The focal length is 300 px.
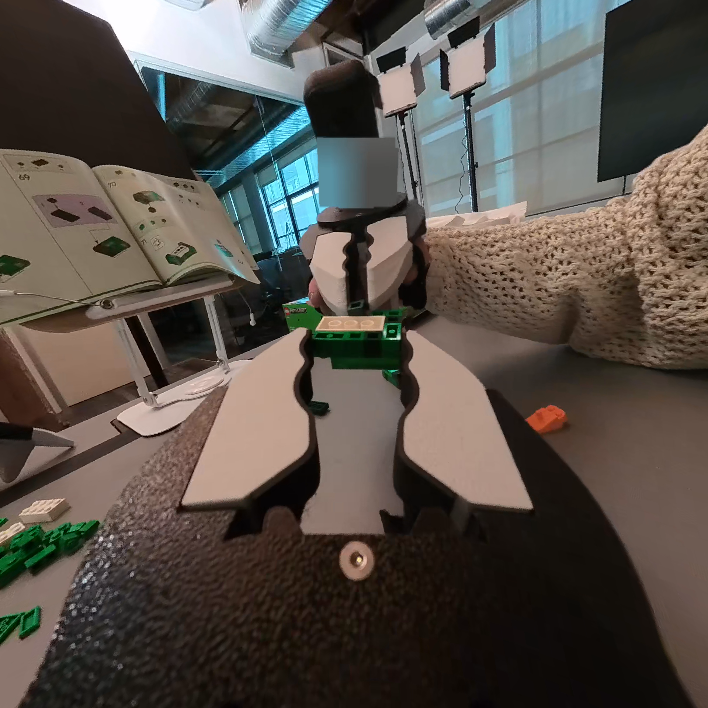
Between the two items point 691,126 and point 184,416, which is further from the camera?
point 691,126

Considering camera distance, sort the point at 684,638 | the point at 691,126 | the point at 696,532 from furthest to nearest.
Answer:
the point at 691,126 → the point at 696,532 → the point at 684,638

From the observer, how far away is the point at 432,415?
0.083 metres

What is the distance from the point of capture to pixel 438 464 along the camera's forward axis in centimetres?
7.0

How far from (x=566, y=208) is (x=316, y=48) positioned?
325.7 cm

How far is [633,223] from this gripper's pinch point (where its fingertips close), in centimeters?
25.2

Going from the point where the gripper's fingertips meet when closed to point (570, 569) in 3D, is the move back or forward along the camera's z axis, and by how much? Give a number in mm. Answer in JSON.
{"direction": "back", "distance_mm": 92}

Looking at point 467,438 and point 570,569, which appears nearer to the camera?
point 570,569

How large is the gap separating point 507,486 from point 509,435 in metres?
0.016

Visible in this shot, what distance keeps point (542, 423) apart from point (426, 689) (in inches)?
9.37

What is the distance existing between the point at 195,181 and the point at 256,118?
16.042ft

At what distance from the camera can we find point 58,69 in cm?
39.5

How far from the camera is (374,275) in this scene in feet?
0.525

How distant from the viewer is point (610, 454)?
0.658 feet

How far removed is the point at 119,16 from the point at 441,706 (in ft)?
11.226

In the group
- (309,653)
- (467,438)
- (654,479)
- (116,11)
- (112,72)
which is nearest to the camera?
(309,653)

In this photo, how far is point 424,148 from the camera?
4.101 meters

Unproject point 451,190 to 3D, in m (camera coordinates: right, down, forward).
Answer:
(1.349, -2.253, 4.092)

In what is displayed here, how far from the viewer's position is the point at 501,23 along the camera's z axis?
3.177m

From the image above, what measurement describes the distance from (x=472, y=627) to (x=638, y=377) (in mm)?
336

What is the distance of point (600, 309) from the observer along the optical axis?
25.9 centimetres

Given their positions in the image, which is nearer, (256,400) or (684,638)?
(256,400)

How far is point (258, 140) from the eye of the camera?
4.538 meters

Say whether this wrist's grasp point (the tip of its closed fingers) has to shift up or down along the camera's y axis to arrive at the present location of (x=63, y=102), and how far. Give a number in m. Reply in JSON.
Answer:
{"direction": "up", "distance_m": 0.319}

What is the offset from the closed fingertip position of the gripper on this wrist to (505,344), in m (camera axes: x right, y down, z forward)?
(0.207, -0.003, 0.264)

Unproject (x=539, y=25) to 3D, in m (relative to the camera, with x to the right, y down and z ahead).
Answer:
(1.890, -3.343, 3.024)

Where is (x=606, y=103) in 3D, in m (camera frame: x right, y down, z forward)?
(1.708, -1.696, 2.007)
